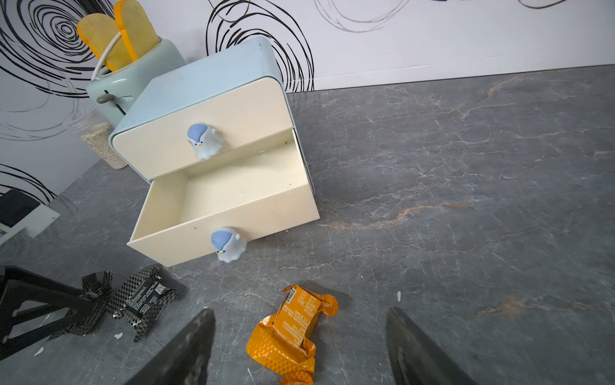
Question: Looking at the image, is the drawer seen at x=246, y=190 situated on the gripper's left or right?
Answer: Left

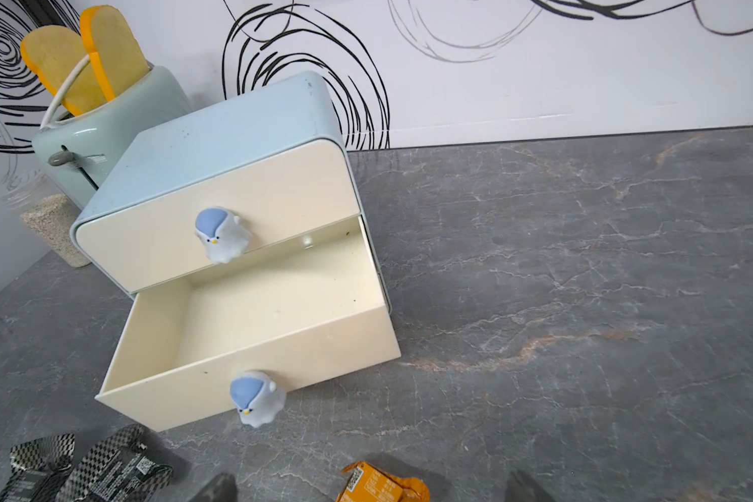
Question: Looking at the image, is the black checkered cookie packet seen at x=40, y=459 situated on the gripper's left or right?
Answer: Left

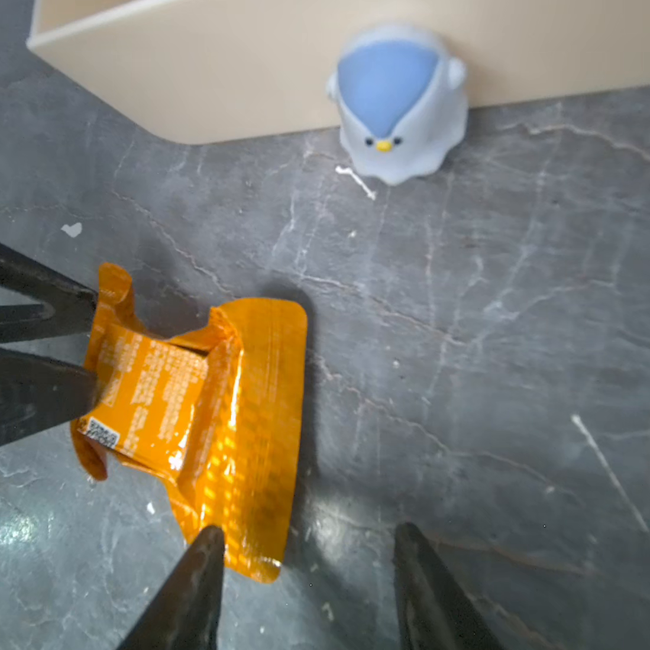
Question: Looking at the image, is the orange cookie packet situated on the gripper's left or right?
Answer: Left

